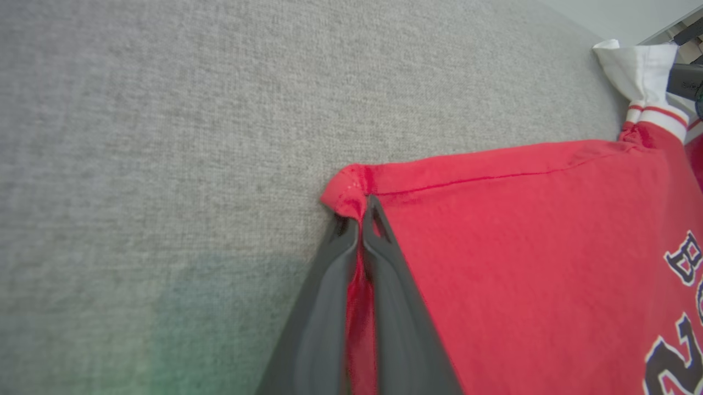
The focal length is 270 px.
Operator: How far away from the viewer does the garment at [522, 246] sit (millimetres)?
Robot: 119
Operator: How far is point [214, 266] away from point [409, 198] (millimetres)?
Robot: 71
Operator: Straight-line distance, point [497, 83] to point [123, 159] (millimetres)?
Robot: 167
Operator: between point [533, 322] and point [123, 159] which is further from camera
Robot: point [533, 322]
Operator: Point [70, 168] — depth (millimetres)?
Robot: 66
Operator: Between point [497, 83] and point [137, 106], which is further from where the shot was taken?
Robot: point [497, 83]
Operator: What is the Euclidean distance between the garment at [522, 246] and point [70, 168] (millimetres)?
Robot: 161
Operator: I'd like the distance from the camera to point [214, 266]. Measure in millimetres.
Robot: 73
